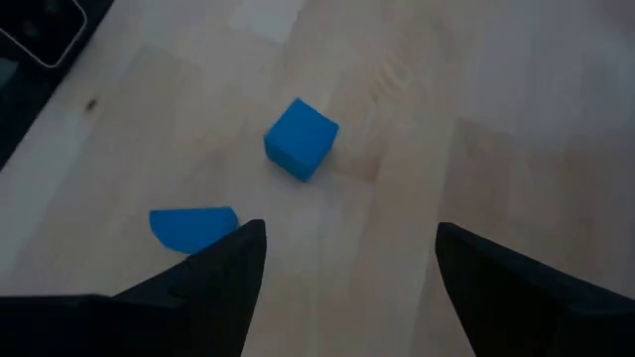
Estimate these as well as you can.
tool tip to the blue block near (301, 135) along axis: 7.3 cm.
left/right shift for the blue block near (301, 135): 2.1 cm left.
